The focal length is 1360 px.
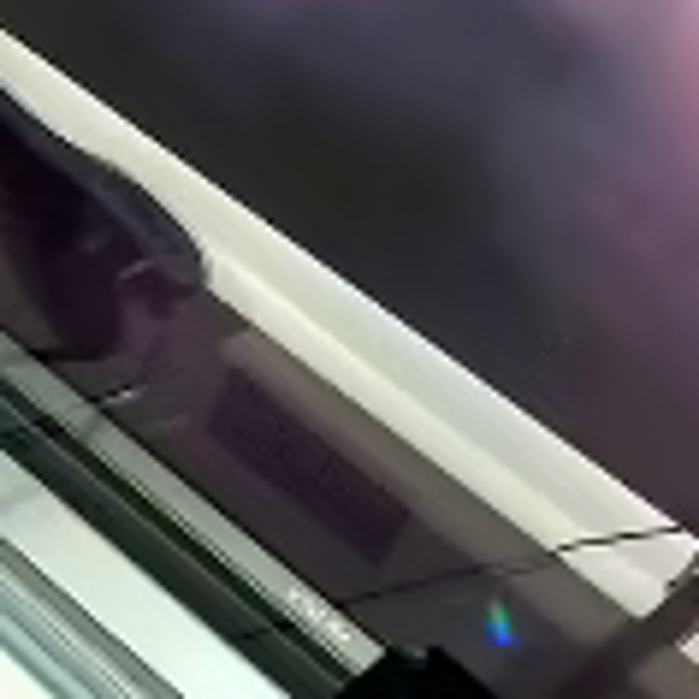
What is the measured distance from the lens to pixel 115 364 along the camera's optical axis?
17.87 inches

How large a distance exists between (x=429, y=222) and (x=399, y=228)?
0.010 m

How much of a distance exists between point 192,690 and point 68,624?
4.9cm

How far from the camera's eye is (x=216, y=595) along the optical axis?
428mm

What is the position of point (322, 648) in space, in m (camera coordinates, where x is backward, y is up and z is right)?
(-0.421, -0.094, -0.009)

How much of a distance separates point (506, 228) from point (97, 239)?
0.485 ft

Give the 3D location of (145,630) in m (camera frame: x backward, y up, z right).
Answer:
(-0.437, -0.091, -0.067)

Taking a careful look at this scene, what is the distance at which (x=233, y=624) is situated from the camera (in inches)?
16.77

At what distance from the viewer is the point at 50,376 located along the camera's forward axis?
1.533ft

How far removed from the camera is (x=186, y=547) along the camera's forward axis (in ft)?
1.417

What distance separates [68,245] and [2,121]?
4.7 centimetres

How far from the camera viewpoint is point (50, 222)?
18.17 inches

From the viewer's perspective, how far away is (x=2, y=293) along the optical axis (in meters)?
0.472

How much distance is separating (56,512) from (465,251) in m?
0.167

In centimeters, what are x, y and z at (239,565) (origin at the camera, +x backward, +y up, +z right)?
(-42.9, -6.9, -3.5)

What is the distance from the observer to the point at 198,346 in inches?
17.29

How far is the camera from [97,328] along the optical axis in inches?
17.97

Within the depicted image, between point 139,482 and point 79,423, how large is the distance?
0.125 ft
